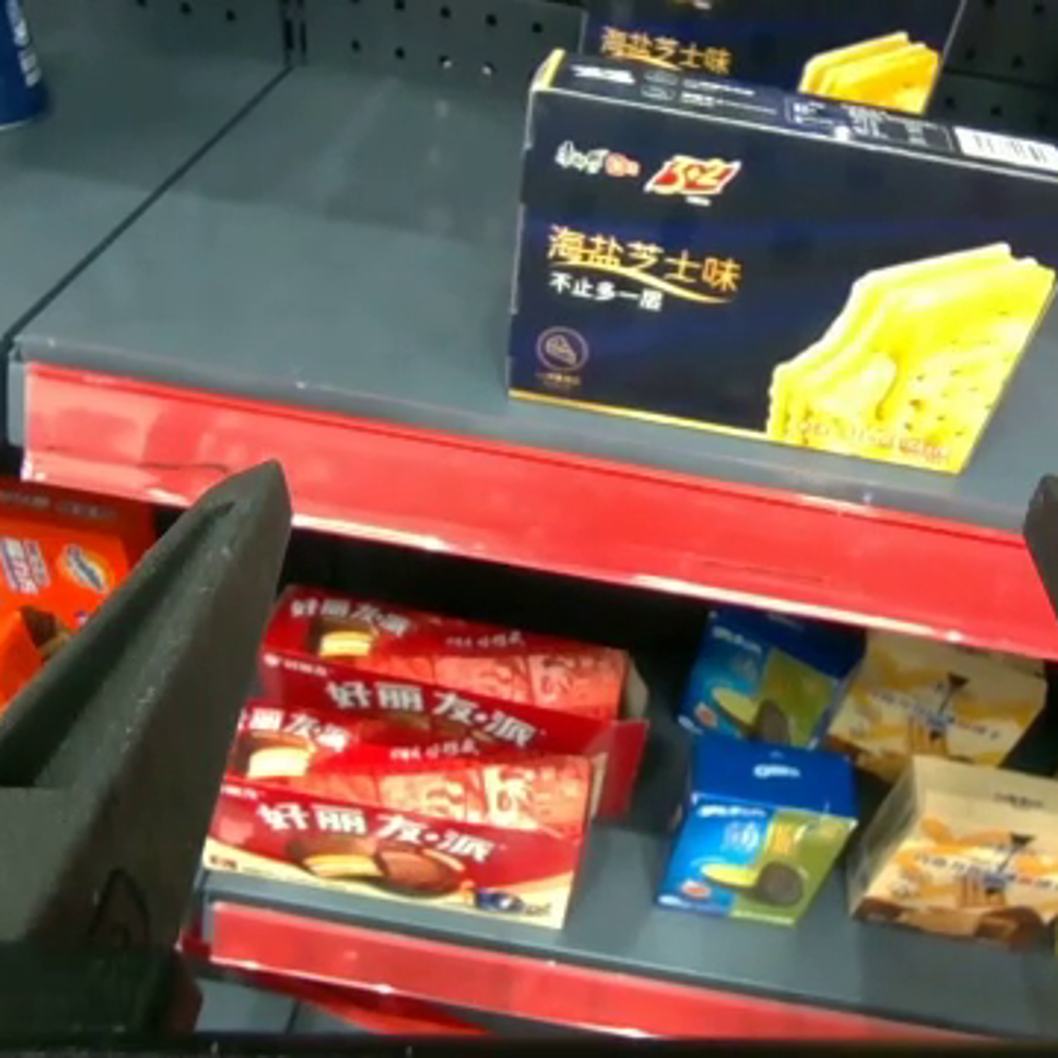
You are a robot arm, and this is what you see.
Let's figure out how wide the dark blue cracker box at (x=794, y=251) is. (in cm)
Probably around 9.1 cm.
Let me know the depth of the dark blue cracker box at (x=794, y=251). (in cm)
Roughly 24.8 cm from the viewpoint.
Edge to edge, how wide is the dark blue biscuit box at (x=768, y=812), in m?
Somewhere near 0.083 m.
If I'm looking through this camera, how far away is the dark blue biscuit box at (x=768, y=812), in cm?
47.7 cm or so.
